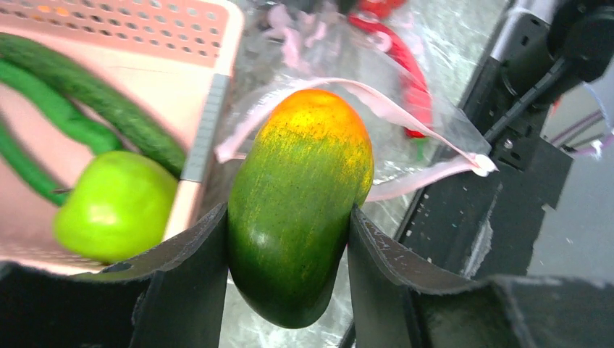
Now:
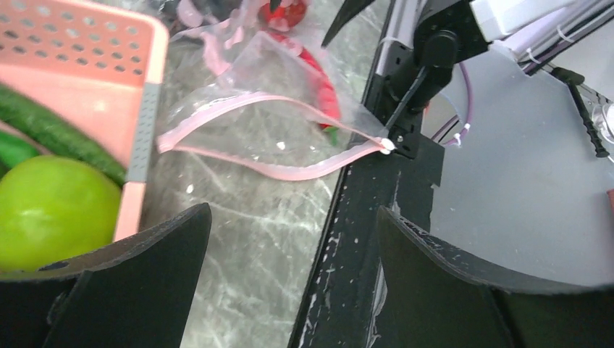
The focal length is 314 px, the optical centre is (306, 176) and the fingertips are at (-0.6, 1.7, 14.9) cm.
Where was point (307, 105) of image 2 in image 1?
[391, 103]
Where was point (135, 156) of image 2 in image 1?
[193, 154]
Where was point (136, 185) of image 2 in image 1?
[191, 185]
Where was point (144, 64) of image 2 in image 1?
[219, 51]
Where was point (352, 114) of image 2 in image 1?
[444, 121]
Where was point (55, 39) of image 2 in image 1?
[140, 24]
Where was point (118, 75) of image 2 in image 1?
[200, 59]
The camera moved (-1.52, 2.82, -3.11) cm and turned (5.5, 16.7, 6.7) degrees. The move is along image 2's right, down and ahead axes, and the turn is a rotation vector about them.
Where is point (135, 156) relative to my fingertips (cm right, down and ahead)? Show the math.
Same point in image 1: (193, 154)
Lens distortion: small
Corrected for the turn = (193, 154) rotated by (-5.5, -16.7, -6.7) degrees = (74, 205)
Disparity in x = 74 - 135 = -61 px
Pixels from centre = 74 - 306 = -232 px
Depth = (focal length * move right - pixels from centre * move ahead) / disparity = (314 * (-1.52) - (-232) * (-3.11)) / (-61) = (-477.28 - 721.52) / (-61) = -1198.8 / (-61) = 19.7 cm
Right of the camera ~ -10.9 cm
Down from the camera ~ -1.2 cm
Offset = (right, down, depth) - fingertips = (-10.9, -1.2, 19.7) - (-0.6, 1.7, 14.9) = (-10.3, -2.9, 4.8) cm
Would closing now pinch that exact spot? no
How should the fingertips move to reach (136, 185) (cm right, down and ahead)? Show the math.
Same point in image 1: (191, 185)
Lens distortion: small
Corrected for the turn = (191, 185) rotated by (-5.5, -16.7, -6.7) degrees = (73, 242)
Disparity in x = 73 - 136 = -63 px
Pixels from centre = 73 - 306 = -233 px
Depth = (focal length * move right - pixels from centre * move ahead) / disparity = (314 * (-1.52) - (-233) * (-3.11)) / (-63) = (-477.28 - 724.63) / (-63) = -1201.91 / (-63) = 19.1 cm
Right of the camera = (x - centre x) * depth / focal length = (136 - 306) * 19.1 / 314 = -10.3 cm
Down from the camera = (y - centre y) * depth / focal length = (185 - 176) * 19.1 / 314 = 0.5 cm
Offset = (right, down, depth) - fingertips = (-10.3, 0.5, 19.1) - (-0.6, 1.7, 14.9) = (-9.7, -1.2, 4.2) cm
Would closing now pinch that exact spot? no
